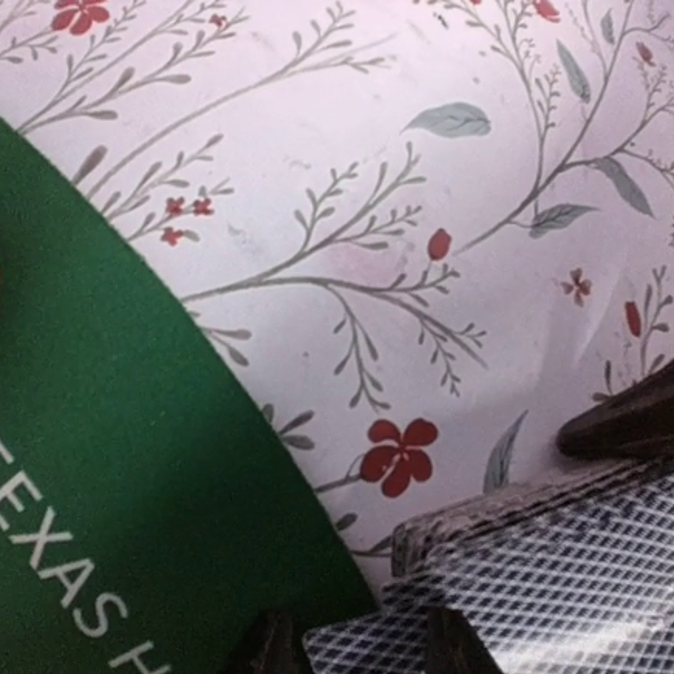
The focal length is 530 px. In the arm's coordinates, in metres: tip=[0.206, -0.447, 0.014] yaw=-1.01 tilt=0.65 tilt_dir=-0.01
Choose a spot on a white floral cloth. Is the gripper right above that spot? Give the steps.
White floral cloth: pixel (442, 220)
Where the gripper would land: (359, 630)
Error right in the image ≈ 0.025 m
Error up in the image ≈ 0.087 m
Image right, in the arm's axes = (cos(yaw), sin(yaw)) = (cos(-1.01), sin(-1.01)) = (0.532, -0.847)
Image up, in the arm's axes = (-sin(yaw), cos(yaw)) = (0.847, 0.532)
Move = error right × image right + error up × image up = 0.025 × (0.532, -0.847) + 0.087 × (0.847, 0.532) = (0.087, 0.025) m
Goal = tip + move = (0.206, -0.447) + (0.087, 0.025) = (0.293, -0.422) m
Length of the move = √(0.087² + 0.025²) = 0.091 m
Lined up (within 0.02 m)? 0.091 ≥ 0.02, so no
